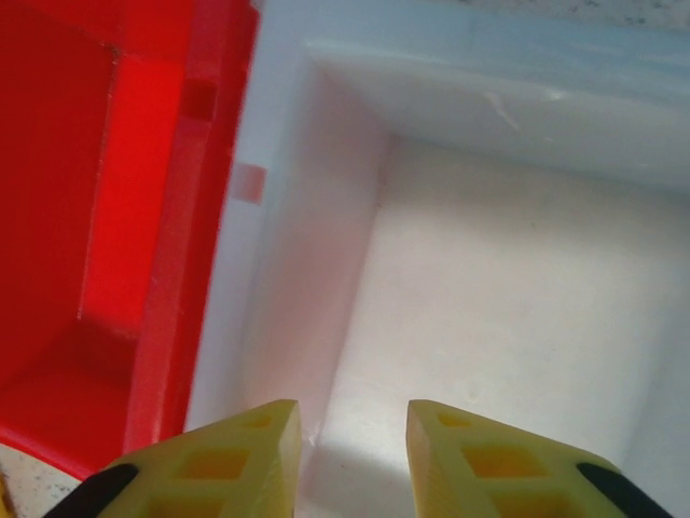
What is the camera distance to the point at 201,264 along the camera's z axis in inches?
3.45

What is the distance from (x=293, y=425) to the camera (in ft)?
0.268

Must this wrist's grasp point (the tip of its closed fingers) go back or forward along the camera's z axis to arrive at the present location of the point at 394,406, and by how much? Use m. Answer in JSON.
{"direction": "forward", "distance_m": 0.063}

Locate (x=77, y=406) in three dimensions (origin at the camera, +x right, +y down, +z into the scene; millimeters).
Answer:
(-110, 58, 171)

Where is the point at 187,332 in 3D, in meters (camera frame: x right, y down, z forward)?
(-0.034, 0.015, 0.089)

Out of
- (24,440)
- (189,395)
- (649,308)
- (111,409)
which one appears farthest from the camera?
(111,409)

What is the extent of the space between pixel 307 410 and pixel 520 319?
79 millimetres

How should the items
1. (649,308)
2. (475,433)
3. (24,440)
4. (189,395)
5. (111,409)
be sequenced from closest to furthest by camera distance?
(475,433)
(189,395)
(649,308)
(24,440)
(111,409)

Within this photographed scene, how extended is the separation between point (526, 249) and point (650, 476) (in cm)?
8.1

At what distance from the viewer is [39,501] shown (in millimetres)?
218

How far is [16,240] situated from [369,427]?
0.496 ft

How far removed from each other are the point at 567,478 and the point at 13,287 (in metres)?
0.191

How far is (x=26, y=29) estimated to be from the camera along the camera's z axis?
0.455 ft

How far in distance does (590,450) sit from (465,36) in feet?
0.443

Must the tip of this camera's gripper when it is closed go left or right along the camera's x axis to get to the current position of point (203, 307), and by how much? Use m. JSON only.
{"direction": "left", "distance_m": 0.032}

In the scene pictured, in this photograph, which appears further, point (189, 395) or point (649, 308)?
point (649, 308)

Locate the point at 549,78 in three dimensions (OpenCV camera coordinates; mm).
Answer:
(31, -29, 65)

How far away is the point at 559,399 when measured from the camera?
0.454 ft

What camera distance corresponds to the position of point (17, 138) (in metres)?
0.148

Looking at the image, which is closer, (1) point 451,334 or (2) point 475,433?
(2) point 475,433

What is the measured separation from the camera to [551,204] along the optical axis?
5.27 inches

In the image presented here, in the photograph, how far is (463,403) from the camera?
14.8 cm

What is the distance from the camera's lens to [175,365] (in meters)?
0.089

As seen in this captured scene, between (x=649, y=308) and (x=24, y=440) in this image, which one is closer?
(x=649, y=308)

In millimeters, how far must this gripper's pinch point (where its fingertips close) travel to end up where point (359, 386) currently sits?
67

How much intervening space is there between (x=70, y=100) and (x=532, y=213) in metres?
0.175

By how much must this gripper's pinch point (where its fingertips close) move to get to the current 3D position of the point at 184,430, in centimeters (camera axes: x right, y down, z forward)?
(-3.8, 0.3, 0.1)
